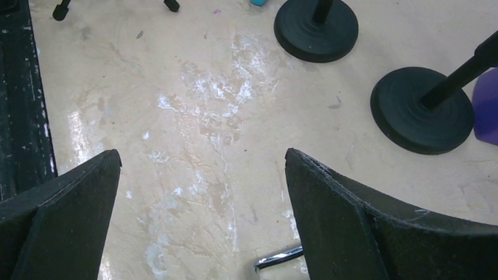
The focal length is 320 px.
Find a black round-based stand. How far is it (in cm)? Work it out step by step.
Pixel: (318, 43)
Edge pixels: (276, 16), (356, 39)
Span in the image = sqrt((356 - 276)^2 + (39 - 16)^2) = 83 px
Physical span: about 10.6 cm
Distance from the camera = focal length * physical span / span in the image = 320 * 10.6 / 83 = 40.9 cm
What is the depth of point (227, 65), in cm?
41.5
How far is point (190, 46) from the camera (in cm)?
42.9
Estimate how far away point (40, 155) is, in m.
0.370
